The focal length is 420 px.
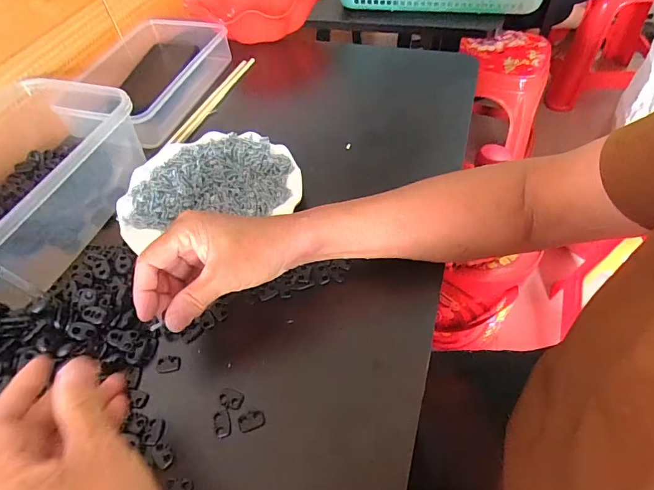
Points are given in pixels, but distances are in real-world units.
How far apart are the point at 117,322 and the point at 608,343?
1.226 feet

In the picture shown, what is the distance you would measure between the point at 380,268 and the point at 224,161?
20.8cm

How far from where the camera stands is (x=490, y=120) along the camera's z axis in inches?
56.79

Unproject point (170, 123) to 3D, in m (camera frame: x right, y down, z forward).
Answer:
(-0.227, -0.176, 0.606)

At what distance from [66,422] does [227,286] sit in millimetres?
122

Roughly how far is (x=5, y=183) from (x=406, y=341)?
0.469 meters

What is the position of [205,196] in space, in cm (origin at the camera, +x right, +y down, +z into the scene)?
(-12.8, -5.1, 44.3)

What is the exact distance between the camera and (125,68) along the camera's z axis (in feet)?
2.190

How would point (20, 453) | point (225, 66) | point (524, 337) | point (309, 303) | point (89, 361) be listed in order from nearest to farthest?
point (20, 453) < point (89, 361) < point (309, 303) < point (225, 66) < point (524, 337)

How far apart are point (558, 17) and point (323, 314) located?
1584 mm

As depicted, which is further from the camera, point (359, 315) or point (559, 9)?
point (559, 9)

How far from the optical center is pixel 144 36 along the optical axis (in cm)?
65.2

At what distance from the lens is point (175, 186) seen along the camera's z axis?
17.50 inches

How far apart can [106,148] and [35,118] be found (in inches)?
3.50

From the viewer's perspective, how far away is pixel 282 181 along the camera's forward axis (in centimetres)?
44.0

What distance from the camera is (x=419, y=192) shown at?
0.351 m

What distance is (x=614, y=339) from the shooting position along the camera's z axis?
0.915ft

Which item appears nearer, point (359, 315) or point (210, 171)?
point (359, 315)

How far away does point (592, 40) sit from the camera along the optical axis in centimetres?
151.2

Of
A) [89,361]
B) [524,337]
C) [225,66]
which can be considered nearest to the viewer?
[89,361]

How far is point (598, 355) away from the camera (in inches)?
11.60

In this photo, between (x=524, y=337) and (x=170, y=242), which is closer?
(x=170, y=242)

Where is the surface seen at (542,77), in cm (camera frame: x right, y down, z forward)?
(60.1, -46.7, 115.4)
